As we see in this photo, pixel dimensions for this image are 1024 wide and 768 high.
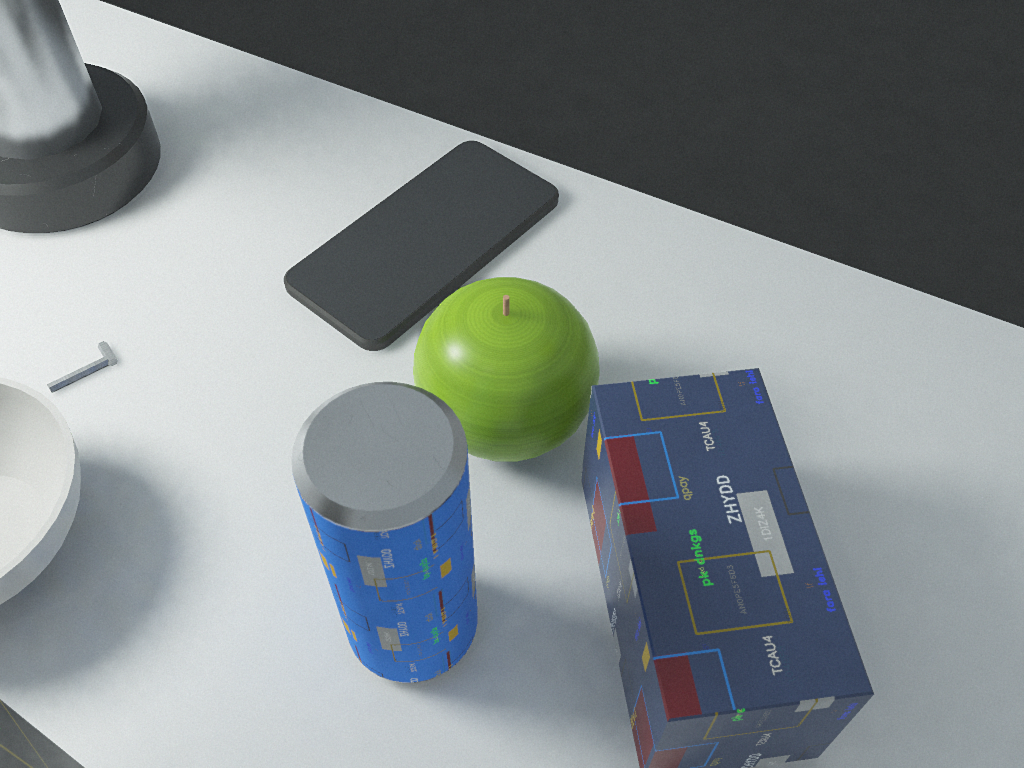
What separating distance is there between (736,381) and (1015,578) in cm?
15.2

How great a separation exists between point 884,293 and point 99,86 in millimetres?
443

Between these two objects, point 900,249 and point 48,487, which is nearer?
point 48,487

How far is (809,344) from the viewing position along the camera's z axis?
0.490 metres

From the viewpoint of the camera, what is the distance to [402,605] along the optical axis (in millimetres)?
325

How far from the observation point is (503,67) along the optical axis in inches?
74.88

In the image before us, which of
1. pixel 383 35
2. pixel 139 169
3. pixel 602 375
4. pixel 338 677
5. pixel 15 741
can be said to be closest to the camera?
pixel 15 741

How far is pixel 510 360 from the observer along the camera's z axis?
0.394m

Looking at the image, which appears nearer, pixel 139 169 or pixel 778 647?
pixel 778 647

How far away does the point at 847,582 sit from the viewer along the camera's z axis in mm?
414

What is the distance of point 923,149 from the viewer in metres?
1.765

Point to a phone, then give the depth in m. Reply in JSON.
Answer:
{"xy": [420, 244], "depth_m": 0.518}

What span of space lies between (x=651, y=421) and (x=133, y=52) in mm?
450

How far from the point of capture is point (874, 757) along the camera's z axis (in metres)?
0.372

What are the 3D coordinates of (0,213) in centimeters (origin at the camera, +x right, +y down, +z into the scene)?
(-26.9, -9.0, 51.9)

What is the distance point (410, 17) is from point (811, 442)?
175.8 centimetres

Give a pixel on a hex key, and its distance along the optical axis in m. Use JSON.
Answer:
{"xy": [86, 369], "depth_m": 0.474}

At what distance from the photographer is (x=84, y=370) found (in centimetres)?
47.3

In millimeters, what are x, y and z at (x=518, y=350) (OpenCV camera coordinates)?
(3, -13, 395)
